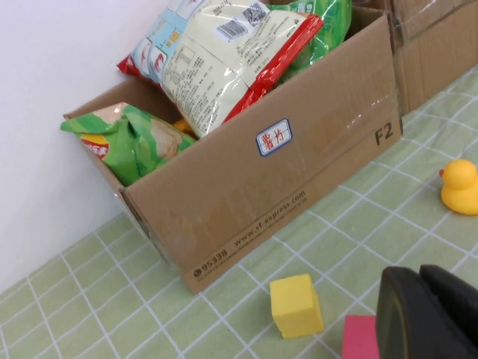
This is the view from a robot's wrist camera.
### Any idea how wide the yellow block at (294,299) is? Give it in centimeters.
4.0 centimeters.

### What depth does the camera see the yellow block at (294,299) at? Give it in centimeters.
37.2 centimeters.

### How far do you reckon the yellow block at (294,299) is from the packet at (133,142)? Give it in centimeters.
19.6 centimeters.

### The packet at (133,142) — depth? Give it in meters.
0.405 meters.

